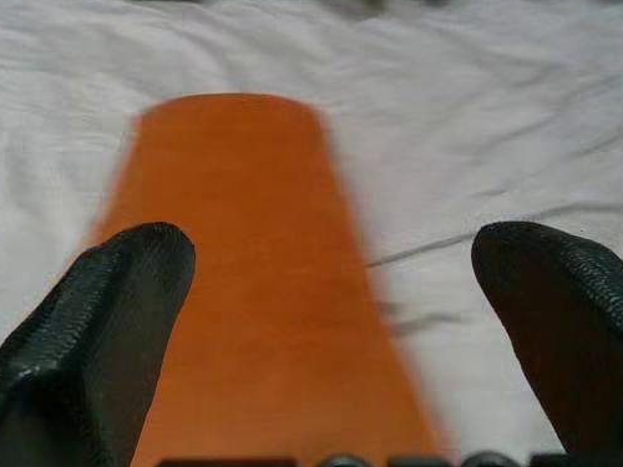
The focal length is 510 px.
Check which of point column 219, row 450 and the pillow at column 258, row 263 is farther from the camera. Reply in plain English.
Comparing point column 219, row 450 with the pillow at column 258, row 263, the object at greater depth is the pillow at column 258, row 263.
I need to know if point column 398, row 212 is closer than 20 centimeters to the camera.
no
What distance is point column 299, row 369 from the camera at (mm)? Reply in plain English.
Along the camera's viewing axis, point column 299, row 369 is 254 millimeters out.
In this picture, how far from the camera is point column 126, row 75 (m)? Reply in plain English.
The camera sees point column 126, row 75 at a depth of 0.766 meters.
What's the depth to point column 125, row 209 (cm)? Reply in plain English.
The range from the camera to point column 125, row 209 is 37.9 centimeters.
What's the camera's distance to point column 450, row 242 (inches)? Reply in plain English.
Point column 450, row 242 has a depth from the camera of 17.1 inches.
